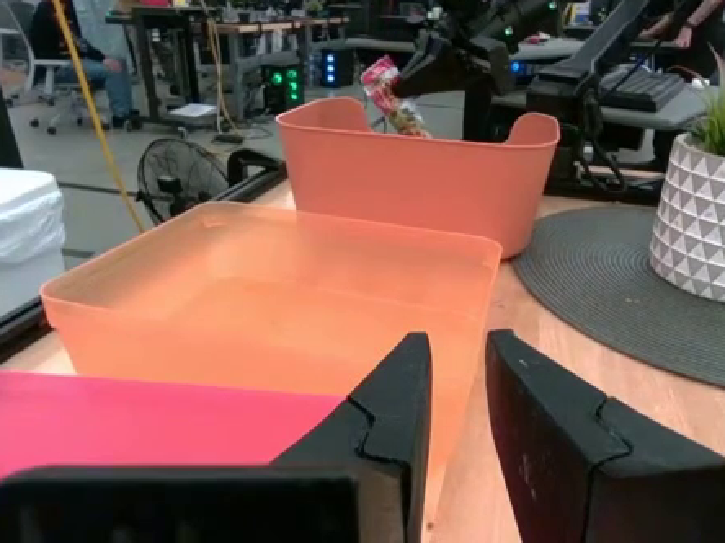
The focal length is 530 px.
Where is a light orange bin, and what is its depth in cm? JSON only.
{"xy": [444, 185], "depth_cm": 47.7}
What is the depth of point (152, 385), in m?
0.237
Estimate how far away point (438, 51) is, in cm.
54.6
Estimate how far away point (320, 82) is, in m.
5.439
